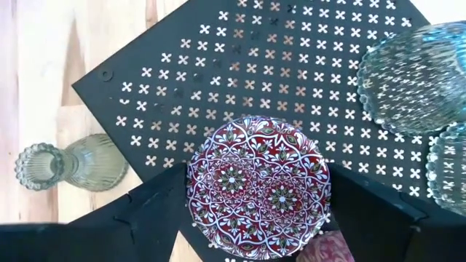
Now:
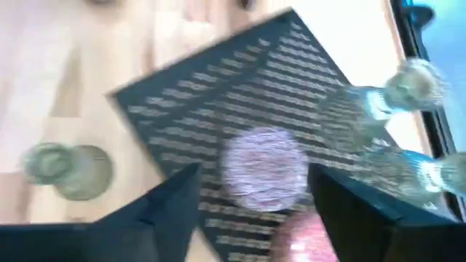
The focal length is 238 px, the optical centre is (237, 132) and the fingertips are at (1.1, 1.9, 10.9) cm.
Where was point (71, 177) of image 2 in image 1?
[78, 173]
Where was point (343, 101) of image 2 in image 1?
[406, 54]
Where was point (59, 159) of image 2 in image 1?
[55, 159]
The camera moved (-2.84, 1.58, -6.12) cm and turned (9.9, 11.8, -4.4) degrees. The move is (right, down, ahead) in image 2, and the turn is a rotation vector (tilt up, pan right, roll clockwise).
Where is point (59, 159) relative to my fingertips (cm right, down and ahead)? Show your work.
Match in image 1: (55, 159)
Lens distortion: small
Corrected for the turn = (55, 159) rotated by (-9.9, -11.8, 4.4) degrees = (-52, 193)
Parallax in x = -52 − 59 = -111 px
Pixels from centre = -52 − 237 = -289 px
Depth = (focal length × move right − pixels from centre × move ahead) / parallax = (238 × (-2.84) − (-289) × (-6.12)) / (-111) = (-675.92 − 1768.68) / (-111) = -2444.6 / (-111) = 22.0 cm
Right of the camera ≈ -16.6 cm
Down from the camera ≈ 2.5 cm
Offset = (right, down, depth) − fingertips = (-16.6, 2.5, 22.0) − (1.1, 1.9, 10.9) = (-17.7, 0.6, 11.1) cm
Between the fingers? no
